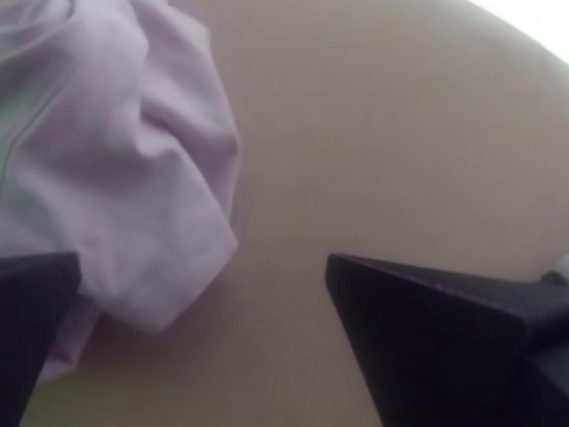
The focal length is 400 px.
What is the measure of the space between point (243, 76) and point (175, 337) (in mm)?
140

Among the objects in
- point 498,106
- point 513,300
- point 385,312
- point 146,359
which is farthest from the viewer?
point 498,106

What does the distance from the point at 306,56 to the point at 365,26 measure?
0.166 feet

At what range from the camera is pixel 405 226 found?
0.641 ft

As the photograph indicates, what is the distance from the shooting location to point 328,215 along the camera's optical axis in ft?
0.633

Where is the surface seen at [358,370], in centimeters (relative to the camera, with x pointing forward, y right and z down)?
(17.3, 3.6, 7.2)

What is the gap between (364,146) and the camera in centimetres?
20.6

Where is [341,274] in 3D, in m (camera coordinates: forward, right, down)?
(0.105, 0.015, 0.016)

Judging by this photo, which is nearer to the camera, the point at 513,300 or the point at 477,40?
the point at 513,300

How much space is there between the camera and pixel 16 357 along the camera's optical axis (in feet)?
0.210

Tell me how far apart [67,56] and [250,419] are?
159 mm

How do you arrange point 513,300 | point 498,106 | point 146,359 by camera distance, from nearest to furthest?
point 513,300
point 146,359
point 498,106

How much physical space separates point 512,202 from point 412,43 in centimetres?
11.6

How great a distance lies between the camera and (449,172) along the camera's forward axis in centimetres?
20.7

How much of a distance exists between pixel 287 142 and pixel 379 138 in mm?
50

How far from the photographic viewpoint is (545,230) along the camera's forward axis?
0.205 metres

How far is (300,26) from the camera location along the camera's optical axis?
8.92 inches

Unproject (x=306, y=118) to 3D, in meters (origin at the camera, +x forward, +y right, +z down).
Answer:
(0.207, 0.012, -0.049)

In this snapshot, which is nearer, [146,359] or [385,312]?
[385,312]

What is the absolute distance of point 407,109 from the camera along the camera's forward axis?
0.709ft

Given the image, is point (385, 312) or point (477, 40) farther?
point (477, 40)

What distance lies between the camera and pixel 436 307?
0.224ft

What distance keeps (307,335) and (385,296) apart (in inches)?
3.85
